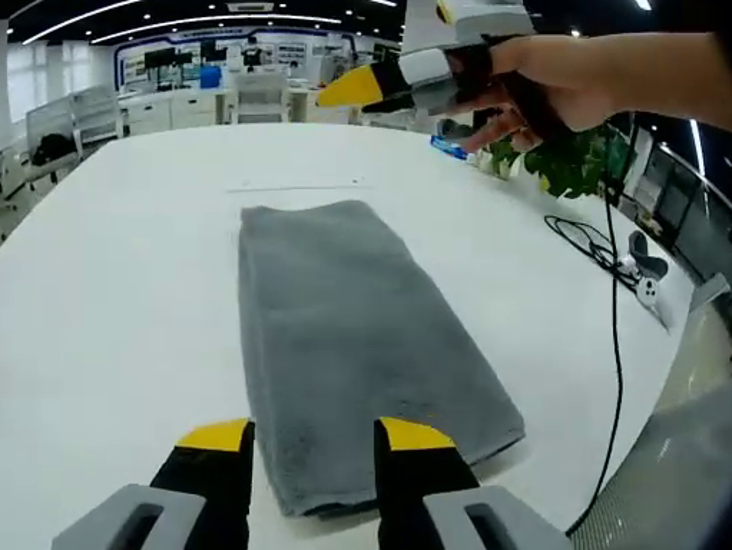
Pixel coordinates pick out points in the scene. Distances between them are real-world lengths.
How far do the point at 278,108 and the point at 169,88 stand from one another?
11.950 ft

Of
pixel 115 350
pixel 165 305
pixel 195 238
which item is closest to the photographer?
pixel 115 350

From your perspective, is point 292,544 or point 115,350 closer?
point 292,544

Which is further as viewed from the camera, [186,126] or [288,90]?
[288,90]

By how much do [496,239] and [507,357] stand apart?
0.26 meters

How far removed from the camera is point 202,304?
0.26 meters

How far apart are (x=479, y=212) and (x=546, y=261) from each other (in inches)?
6.57

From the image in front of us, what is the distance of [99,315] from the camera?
0.687 feet

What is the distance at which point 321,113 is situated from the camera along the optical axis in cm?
244.0

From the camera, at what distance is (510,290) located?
37.4 cm

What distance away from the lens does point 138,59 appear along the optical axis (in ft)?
11.89

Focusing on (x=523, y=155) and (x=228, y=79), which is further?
(x=228, y=79)

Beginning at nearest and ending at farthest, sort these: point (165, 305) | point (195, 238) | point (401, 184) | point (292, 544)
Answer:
point (292, 544) → point (165, 305) → point (195, 238) → point (401, 184)

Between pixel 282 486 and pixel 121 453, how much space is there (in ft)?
0.39

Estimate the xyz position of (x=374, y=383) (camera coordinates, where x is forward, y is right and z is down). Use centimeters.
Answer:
(21.5, 0.7, 7.9)

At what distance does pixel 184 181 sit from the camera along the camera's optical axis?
467 millimetres

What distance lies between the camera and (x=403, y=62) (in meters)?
0.18

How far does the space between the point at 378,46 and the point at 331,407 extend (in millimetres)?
6919

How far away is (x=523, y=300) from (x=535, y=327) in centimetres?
4.9

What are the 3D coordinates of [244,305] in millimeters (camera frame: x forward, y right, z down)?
(264, -112, 28)

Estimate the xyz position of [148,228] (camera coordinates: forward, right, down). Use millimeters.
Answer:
(334, -293, -67)

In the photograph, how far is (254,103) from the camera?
86.80 inches

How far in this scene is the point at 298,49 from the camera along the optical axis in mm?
4912
